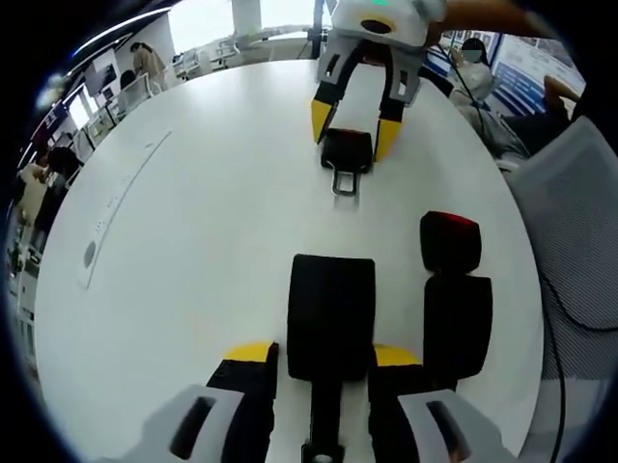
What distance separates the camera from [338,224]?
0.163 meters

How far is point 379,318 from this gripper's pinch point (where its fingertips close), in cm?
4.3

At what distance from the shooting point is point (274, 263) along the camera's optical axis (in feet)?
0.485

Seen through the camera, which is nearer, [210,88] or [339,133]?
[339,133]

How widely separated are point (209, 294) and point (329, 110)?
20.0 centimetres

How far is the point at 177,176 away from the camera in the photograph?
0.191 metres

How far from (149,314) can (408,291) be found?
216 mm

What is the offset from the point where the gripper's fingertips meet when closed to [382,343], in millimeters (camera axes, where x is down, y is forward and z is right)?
(8, 9, 41)

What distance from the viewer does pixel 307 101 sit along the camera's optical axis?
260 millimetres

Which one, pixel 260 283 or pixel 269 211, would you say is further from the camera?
pixel 269 211

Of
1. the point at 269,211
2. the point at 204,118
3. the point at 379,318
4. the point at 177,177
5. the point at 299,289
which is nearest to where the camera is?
the point at 299,289

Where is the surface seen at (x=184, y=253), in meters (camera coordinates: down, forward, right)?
(0.005, 0.149, -0.115)

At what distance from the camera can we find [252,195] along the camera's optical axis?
0.574ft

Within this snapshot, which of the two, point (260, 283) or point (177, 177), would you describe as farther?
point (177, 177)

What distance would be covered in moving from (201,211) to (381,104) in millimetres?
202

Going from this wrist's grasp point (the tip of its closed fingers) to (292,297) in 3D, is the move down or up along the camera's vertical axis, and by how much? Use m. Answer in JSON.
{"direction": "up", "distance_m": 0.031}

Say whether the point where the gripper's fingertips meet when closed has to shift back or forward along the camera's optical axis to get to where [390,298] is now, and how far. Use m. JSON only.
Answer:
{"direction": "forward", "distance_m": 0.022}

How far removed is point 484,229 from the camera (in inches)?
6.57

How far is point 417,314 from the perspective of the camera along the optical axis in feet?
0.435

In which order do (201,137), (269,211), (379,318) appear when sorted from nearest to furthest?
(379,318)
(269,211)
(201,137)

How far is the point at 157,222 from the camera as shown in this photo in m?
0.163

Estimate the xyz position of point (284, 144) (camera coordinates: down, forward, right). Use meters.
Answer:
(-0.117, 0.208, -0.039)

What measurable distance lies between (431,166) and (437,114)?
0.195 metres

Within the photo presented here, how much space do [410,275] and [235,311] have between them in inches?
5.25

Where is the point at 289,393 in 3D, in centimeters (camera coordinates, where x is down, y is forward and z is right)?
(9.7, 10.9, -1.9)

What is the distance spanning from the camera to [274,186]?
0.589ft
